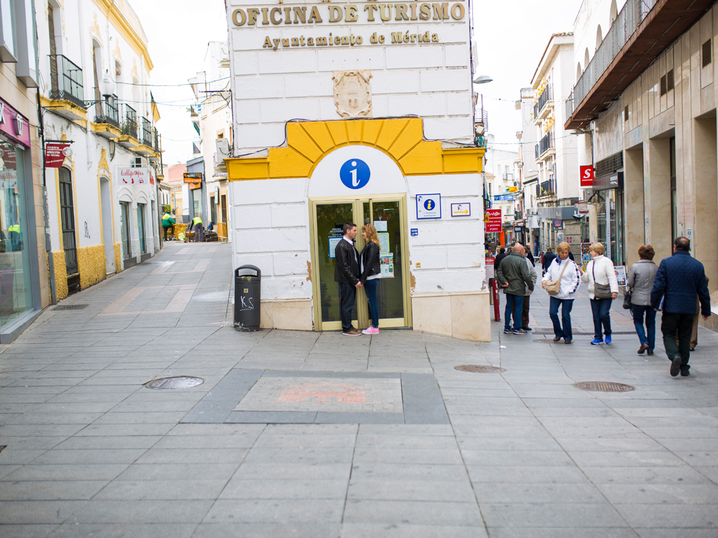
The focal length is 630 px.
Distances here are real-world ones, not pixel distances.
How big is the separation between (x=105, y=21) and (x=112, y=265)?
7.55 m

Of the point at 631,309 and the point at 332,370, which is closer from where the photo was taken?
the point at 332,370

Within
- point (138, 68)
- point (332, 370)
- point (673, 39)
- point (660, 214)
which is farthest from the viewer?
point (138, 68)

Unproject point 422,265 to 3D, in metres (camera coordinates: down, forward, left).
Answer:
(-0.05, 10.59, -1.07)

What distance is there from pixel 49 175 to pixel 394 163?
7.55m

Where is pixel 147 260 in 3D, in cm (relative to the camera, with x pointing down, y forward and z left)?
(-31, 2342, 782)

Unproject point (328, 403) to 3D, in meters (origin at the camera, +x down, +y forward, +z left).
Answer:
(1.31, 6.20, 0.30)

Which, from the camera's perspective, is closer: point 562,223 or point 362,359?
point 362,359

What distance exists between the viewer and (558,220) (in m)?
41.8

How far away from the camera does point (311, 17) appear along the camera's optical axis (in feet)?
34.5

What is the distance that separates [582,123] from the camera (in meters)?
25.4

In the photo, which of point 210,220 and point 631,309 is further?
point 210,220

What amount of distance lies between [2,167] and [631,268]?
10.0 m

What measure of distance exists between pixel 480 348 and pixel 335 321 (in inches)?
95.9

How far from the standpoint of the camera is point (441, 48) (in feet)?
34.8

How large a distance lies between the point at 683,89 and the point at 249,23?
9.02 metres

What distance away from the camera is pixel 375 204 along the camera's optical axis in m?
10.6

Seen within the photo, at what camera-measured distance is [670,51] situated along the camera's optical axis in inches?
558

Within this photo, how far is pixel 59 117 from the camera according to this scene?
14215mm

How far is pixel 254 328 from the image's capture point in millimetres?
10265

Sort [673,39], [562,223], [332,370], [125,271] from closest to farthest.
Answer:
[332,370], [673,39], [125,271], [562,223]

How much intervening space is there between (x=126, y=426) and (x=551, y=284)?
7.76 m

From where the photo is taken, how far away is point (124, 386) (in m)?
6.82
